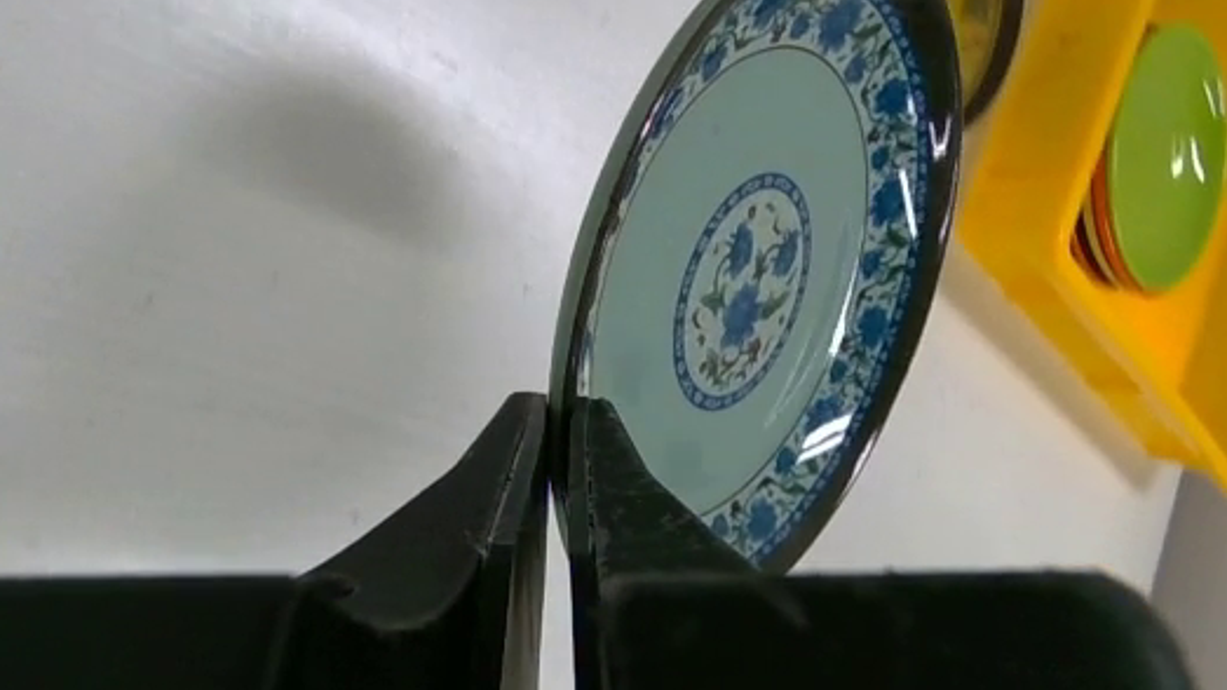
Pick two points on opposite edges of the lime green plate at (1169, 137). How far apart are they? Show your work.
Real size ≈ 14.6 cm
Edges: (1156, 290), (1178, 24)
Apparent size = sqrt((1178 - 1156)^2 + (290 - 24)^2) = 267 px
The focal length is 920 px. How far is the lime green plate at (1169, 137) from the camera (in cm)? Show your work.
Distance = focal length * real size / apparent size = 920 * 14.6 / 267 = 50.3 cm
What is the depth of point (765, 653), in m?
0.032
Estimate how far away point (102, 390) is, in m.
0.241
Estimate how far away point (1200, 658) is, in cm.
73.1
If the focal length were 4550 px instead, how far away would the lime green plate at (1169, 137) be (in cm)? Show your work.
Distance = focal length * real size / apparent size = 4550 * 14.6 / 267 = 248.8 cm
